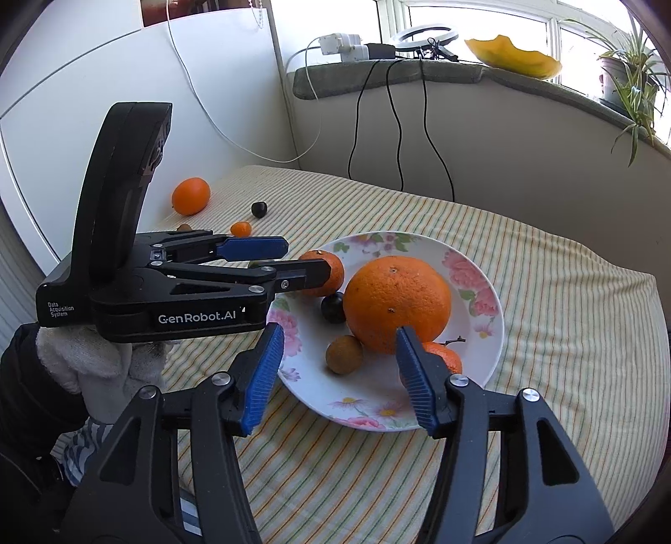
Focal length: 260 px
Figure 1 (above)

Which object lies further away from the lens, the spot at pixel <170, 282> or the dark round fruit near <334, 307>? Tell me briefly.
The dark round fruit near <334, 307>.

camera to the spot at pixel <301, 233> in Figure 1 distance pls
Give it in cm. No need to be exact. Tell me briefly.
Estimated at 32 cm.

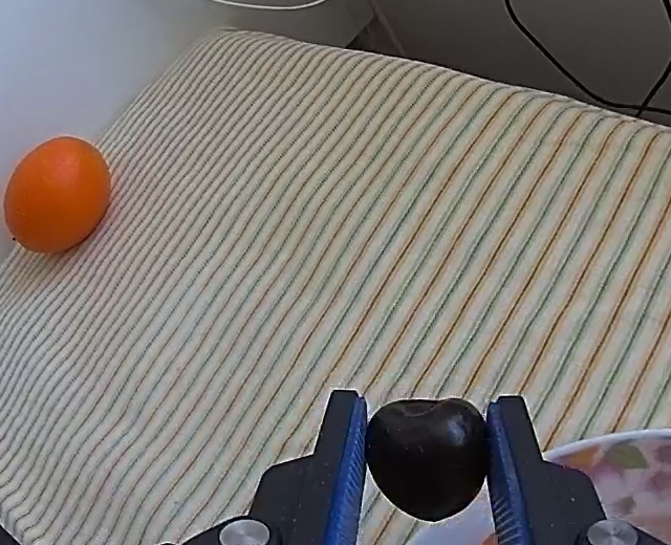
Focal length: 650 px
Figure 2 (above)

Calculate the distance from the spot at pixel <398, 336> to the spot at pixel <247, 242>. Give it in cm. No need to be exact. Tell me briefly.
Roughly 10 cm.

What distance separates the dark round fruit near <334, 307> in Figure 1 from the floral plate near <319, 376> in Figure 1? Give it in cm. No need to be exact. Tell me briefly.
I'd say 6 cm.

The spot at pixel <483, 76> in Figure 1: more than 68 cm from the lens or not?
no

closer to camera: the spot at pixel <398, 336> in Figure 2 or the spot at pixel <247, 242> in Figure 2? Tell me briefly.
The closer one is the spot at pixel <398, 336> in Figure 2.

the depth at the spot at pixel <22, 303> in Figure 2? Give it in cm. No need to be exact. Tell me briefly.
That's 39 cm.

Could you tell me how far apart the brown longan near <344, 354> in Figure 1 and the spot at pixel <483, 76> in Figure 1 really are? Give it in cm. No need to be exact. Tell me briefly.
Looks like 44 cm.

